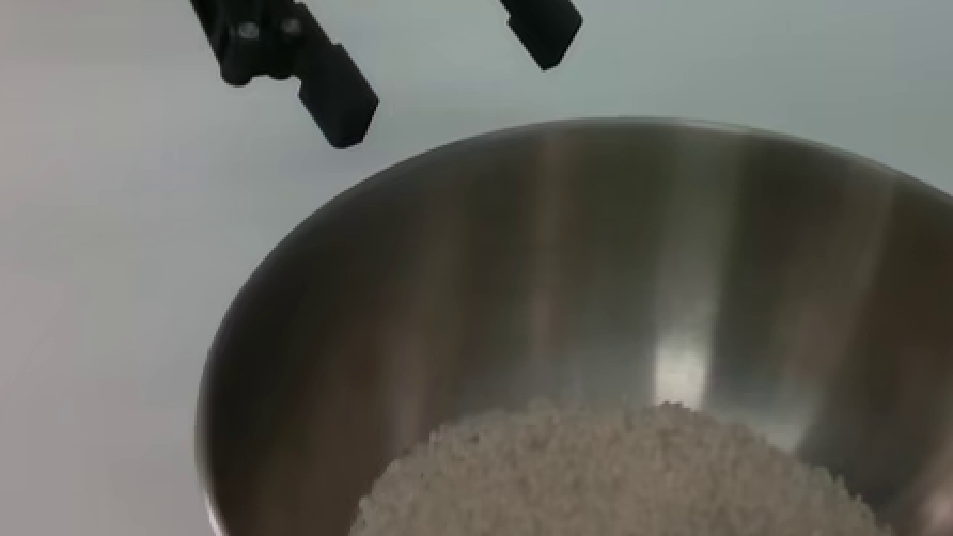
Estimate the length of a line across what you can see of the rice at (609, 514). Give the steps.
Physical span ≈ 14.6 cm
Opposite edges: (355, 514), (872, 514)
Span in the image = 872 − 355 = 517 px
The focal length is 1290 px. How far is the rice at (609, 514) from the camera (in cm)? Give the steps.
Depth = focal length × physical span / span in the image = 1290 × 14.6 / 517 = 36.4 cm
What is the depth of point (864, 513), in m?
0.375
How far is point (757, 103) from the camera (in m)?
0.583
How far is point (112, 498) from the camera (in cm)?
36.6
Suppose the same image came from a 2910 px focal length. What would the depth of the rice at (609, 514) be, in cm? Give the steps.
Depth = focal length × physical span / span in the image = 2910 × 14.6 / 517 = 82.2 cm
